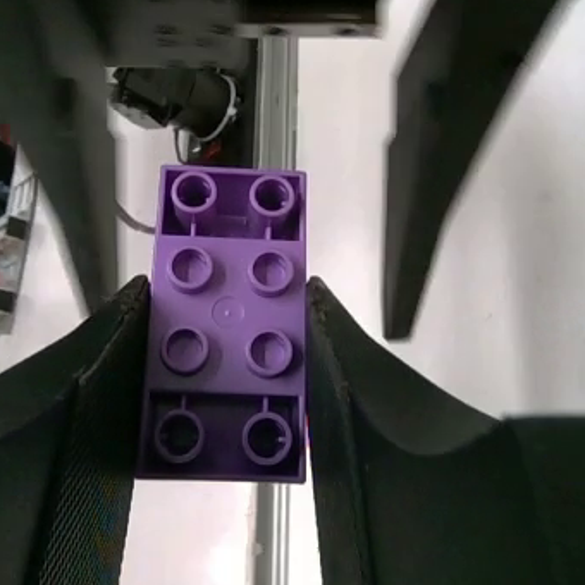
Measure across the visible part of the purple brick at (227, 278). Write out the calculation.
Real size ≈ 6.3 cm
Edges: (222, 479), (231, 168)
Size in pixels = √((231 - 222)² + (479 - 168)²) = 311 px
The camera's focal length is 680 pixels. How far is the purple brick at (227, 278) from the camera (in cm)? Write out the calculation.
Depth = focal length · real size / size in pixels = 680 · 6.3 / 311 = 13.8 cm
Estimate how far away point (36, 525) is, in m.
0.064
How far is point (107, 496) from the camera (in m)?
0.095
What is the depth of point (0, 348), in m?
0.925
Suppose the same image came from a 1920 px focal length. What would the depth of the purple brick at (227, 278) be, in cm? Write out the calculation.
Depth = focal length · real size / size in pixels = 1920 · 6.3 / 311 = 38.9 cm
